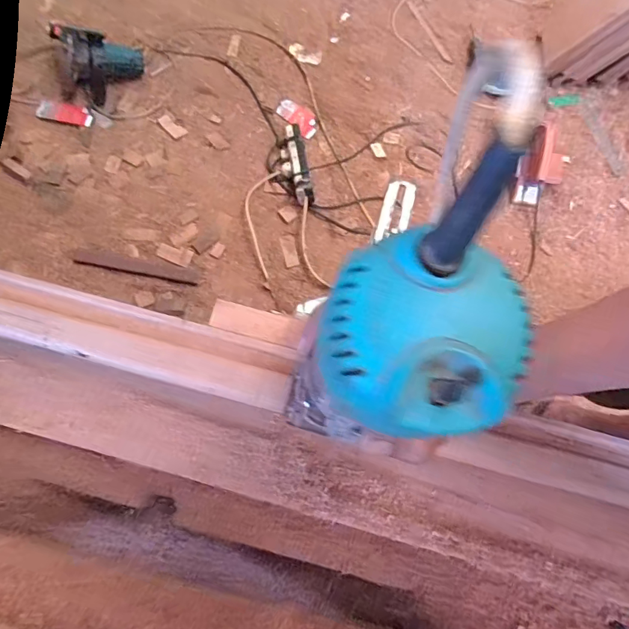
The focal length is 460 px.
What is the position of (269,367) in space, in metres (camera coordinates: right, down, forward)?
(-0.034, 0.041, 0.354)

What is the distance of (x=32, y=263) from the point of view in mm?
1200

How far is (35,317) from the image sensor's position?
0.355 meters

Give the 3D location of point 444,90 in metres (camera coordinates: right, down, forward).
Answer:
(0.440, -0.756, 1.565)

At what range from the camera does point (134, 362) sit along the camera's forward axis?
0.352 meters

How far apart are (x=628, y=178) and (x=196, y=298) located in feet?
4.435

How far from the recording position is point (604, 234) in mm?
1351

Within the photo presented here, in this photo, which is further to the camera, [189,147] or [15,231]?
[189,147]

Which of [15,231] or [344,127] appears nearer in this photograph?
[15,231]

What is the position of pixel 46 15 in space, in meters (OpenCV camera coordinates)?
(-0.954, -1.063, 1.650)

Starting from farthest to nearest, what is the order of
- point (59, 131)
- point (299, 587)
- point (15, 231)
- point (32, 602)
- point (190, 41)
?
point (190, 41) → point (59, 131) → point (15, 231) → point (299, 587) → point (32, 602)

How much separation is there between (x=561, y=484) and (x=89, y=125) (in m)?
1.555

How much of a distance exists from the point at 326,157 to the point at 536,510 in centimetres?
120.9

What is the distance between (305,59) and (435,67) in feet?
1.469

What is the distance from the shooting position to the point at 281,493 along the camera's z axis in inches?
15.05

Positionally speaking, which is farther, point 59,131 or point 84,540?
point 59,131

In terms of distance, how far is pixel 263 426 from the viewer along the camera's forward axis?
0.393 m

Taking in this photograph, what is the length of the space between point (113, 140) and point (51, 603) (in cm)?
133.8

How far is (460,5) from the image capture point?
1746mm

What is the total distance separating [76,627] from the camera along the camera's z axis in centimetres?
35.9

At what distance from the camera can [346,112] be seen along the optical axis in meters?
1.501

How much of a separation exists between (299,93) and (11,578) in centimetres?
146.7

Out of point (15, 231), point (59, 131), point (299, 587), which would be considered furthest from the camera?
point (59, 131)
